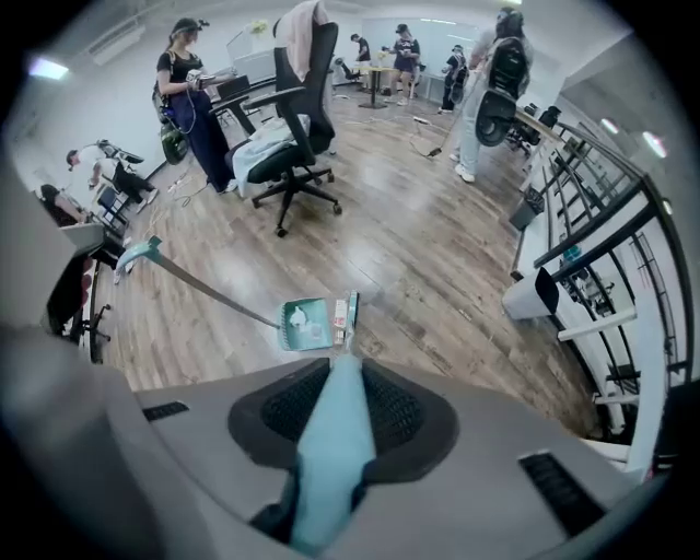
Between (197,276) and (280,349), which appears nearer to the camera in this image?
(280,349)

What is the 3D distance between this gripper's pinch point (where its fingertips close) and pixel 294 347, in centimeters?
73.8

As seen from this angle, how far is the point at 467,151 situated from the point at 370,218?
3.817ft

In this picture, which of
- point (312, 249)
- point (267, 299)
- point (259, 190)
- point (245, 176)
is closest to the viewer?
point (245, 176)

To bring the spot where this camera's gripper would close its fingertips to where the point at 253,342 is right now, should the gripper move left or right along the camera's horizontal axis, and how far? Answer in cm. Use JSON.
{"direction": "left", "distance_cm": 49.0}

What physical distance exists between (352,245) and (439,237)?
0.56 metres

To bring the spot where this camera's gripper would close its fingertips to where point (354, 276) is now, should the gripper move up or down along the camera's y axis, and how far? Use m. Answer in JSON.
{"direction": "up", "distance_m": 0.069}

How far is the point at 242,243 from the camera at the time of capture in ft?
3.29

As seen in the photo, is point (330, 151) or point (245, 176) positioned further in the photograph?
point (330, 151)

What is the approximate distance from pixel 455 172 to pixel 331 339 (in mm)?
1804

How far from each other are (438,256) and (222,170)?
73.73 inches

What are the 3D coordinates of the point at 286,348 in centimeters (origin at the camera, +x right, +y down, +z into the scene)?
(-28.9, 32.1, 70.7)

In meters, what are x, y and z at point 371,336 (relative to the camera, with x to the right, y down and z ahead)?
(0.109, 0.274, 0.763)

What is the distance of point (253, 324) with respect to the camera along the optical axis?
31.43 inches

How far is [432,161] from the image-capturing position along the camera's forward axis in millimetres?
1331

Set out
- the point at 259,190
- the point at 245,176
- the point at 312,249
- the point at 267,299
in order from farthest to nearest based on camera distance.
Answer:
the point at 259,190
the point at 312,249
the point at 267,299
the point at 245,176

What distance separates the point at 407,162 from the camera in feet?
4.30

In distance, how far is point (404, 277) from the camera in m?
0.87

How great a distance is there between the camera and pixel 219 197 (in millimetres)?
1235

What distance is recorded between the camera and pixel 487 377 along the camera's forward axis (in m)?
0.64

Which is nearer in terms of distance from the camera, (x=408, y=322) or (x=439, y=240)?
(x=408, y=322)

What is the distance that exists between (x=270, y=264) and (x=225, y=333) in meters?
0.48

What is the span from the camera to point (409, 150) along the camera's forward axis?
1411 mm

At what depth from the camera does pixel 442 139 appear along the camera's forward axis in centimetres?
157.8

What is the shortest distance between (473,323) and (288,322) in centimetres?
97.4

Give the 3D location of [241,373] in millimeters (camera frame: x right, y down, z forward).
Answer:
(-557, 490, 701)

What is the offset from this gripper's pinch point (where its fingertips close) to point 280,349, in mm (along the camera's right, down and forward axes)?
(-330, 296, 644)
